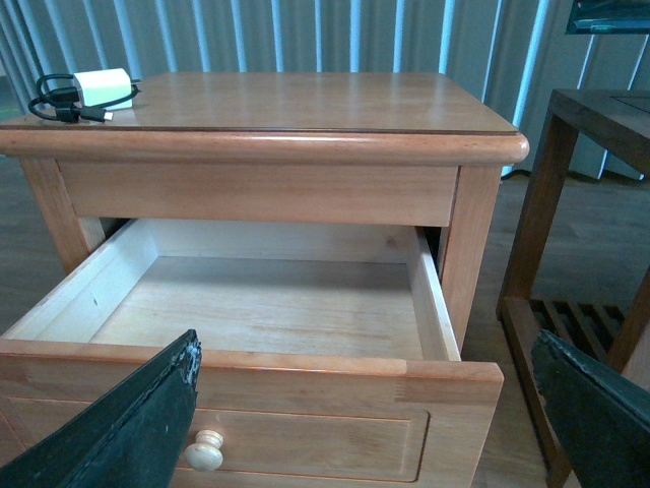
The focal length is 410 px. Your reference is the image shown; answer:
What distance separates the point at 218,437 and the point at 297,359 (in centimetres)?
8.7

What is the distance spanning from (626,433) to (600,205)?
158.2 cm

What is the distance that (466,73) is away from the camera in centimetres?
144.6

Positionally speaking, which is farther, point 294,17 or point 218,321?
point 294,17

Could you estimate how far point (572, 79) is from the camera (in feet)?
4.56

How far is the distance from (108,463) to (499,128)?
368mm

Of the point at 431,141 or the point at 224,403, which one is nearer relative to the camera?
the point at 224,403

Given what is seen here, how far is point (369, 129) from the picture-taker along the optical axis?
1.135 feet

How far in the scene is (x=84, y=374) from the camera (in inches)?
10.20

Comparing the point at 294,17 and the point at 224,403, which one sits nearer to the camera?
the point at 224,403

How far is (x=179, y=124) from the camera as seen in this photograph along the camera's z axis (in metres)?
0.36

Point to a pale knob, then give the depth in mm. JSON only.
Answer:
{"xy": [205, 451], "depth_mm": 262}

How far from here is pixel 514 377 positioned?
0.73 metres

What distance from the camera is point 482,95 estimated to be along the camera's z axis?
1471 mm

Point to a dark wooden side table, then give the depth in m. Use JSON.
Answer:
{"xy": [536, 208], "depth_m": 0.731}

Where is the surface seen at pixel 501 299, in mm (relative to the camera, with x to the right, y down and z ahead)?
(373, 107, 855)

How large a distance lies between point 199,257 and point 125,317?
0.13 meters

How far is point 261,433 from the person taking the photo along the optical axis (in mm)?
273

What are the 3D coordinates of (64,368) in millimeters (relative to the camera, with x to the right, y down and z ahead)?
(-168, 77, 258)
